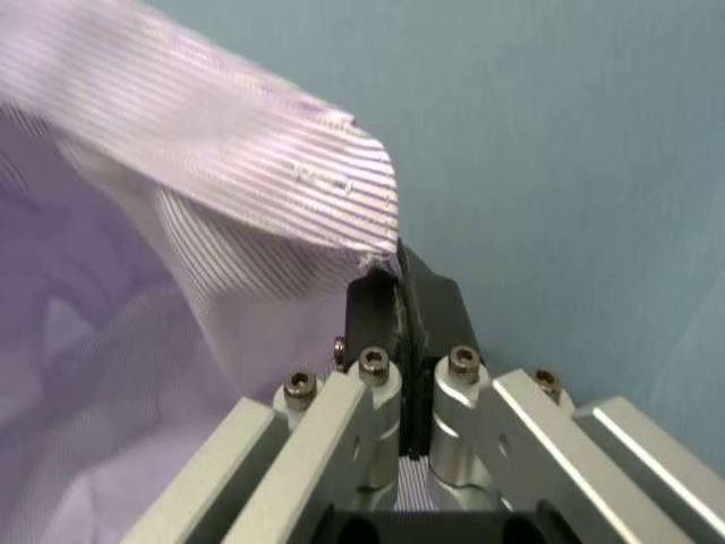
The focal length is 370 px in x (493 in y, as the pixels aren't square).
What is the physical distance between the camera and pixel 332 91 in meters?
0.44

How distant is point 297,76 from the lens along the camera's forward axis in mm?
442

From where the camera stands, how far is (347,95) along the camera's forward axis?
0.43 metres

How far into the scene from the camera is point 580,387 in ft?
1.45

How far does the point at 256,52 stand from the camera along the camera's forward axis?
450 millimetres

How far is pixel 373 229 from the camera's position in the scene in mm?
121
